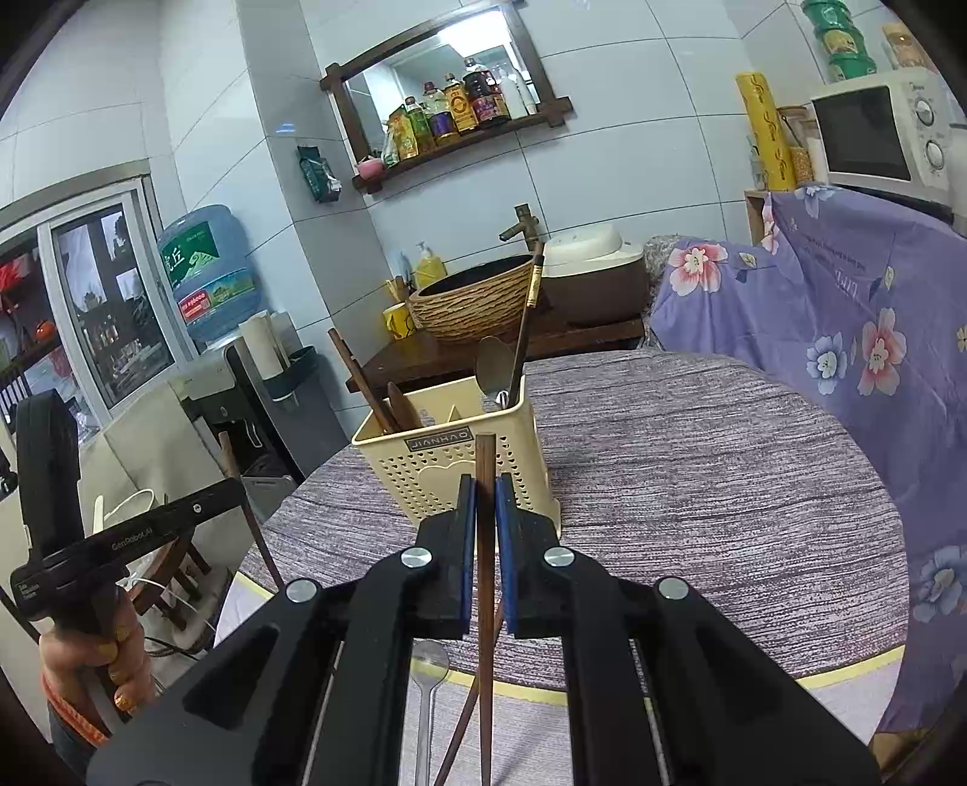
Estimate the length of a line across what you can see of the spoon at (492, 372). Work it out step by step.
Physical size: about 5.4 cm
Opposite edges: (488, 399), (499, 338)
Size in the image = sqrt((499 - 488)^2 + (399 - 338)^2) = 62 px
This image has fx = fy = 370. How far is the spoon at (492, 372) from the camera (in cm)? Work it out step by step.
Distance from the camera = focal length * physical size / size in the image = 370 * 5.4 / 62 = 32.2 cm
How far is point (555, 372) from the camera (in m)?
0.627
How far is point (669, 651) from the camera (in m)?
0.048
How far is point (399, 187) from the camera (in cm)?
115.5
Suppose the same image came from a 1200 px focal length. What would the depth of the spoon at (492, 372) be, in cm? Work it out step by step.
Distance from the camera = focal length * physical size / size in the image = 1200 * 5.4 / 62 = 104.5 cm
